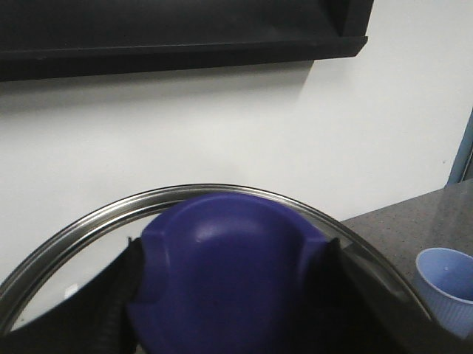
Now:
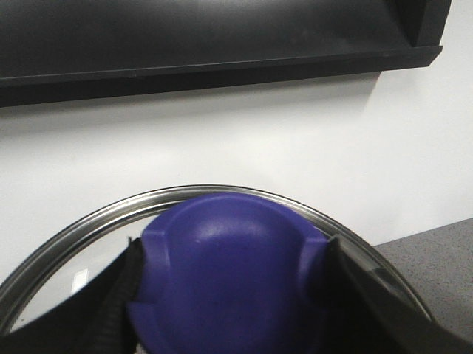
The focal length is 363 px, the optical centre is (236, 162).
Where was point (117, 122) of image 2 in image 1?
[36, 110]
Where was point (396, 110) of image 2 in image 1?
[329, 98]
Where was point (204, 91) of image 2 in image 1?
[133, 77]
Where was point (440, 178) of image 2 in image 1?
[372, 164]
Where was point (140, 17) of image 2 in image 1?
out of view
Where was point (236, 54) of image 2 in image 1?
[161, 39]
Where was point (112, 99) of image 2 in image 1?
[28, 85]
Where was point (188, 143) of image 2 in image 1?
[118, 133]
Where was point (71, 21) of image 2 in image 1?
out of view
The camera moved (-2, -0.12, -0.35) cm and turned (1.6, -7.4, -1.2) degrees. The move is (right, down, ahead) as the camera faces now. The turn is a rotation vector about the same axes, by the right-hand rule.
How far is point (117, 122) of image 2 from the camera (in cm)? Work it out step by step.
Same point in image 1: (36, 110)
Lens distortion: small
Without the rotation = (36, 110) rotated by (-1.6, 7.4, 1.2) degrees = (95, 120)
Disparity in x = 95 - 117 = -22 px
Pixels from centre = 95 - 236 = -141 px
Depth = (focal length * move right - pixels from centre * move ahead) / disparity = (363 * (-2) - (-141) * (-0.35)) / (-22) = (-726 - 49.35) / (-22) = -775.35 / (-22) = 35.2 cm
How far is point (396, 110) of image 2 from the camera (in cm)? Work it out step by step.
Same point in image 1: (329, 98)
Lens distortion: small
Without the rotation = (329, 98) rotated by (-1.6, 7.4, 1.2) degrees = (382, 108)
Disparity in x = 382 - 396 = -14 px
Pixels from centre = 382 - 236 = 146 px
Depth = (focal length * move right - pixels from centre * move ahead) / disparity = (363 * (-2) - 146 * (-0.35)) / (-14) = (-726 - (-51.1)) / (-14) = -674.9 / (-14) = 48.2 cm
